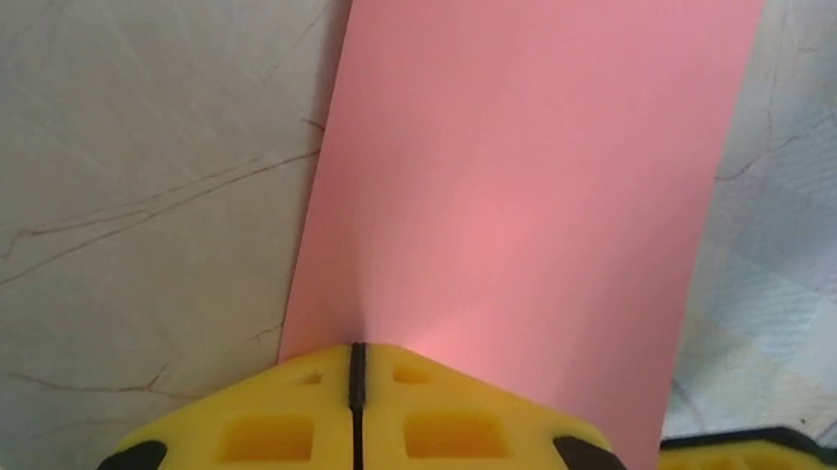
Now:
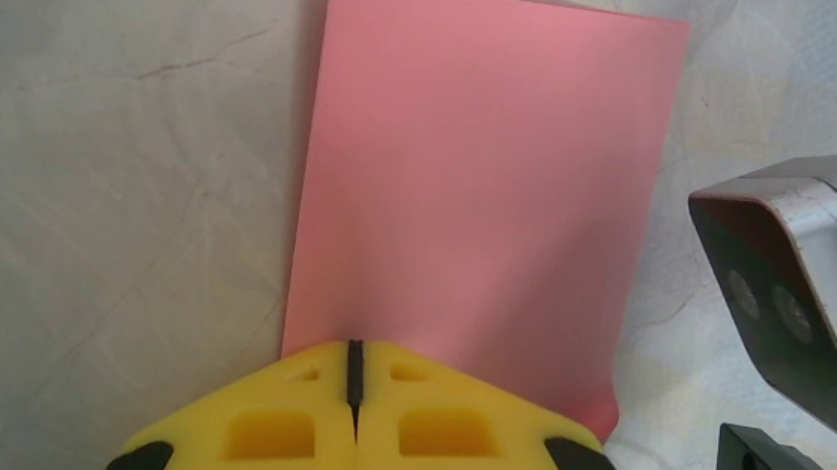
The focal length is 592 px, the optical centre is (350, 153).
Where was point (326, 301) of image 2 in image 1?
[382, 28]
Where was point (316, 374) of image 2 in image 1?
on the gripper
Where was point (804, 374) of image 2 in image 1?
out of view
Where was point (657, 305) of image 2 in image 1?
[723, 158]
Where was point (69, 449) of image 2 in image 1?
[56, 138]
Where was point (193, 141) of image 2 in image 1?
out of view
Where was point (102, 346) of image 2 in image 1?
out of view
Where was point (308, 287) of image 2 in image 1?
[363, 1]
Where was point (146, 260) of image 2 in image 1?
out of view
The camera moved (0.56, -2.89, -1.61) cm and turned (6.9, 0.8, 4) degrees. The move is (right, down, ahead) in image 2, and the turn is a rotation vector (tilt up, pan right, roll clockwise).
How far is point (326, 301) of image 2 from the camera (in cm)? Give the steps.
Match in image 1: (382, 28)
Lens distortion: small
Corrected for the turn = (382, 28) rotated by (-6.9, -0.8, -4) degrees = (367, 99)
Parallax in y = 99 − 301 = -202 px
Pixels from centre = 99 − 153 = -54 px
Depth = (focal length × move down − pixels from centre × move ahead) / parallax = (592 × (-2.89) − (-54) × (-1.61)) / (-202) = (-1710.88 − 86.94) / (-202) = -1797.82 / (-202) = 8.9 cm
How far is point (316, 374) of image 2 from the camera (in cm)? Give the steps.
Match in image 1: it moves with the camera, so can't triangulate
Depth by eye ≈ 8.0 cm
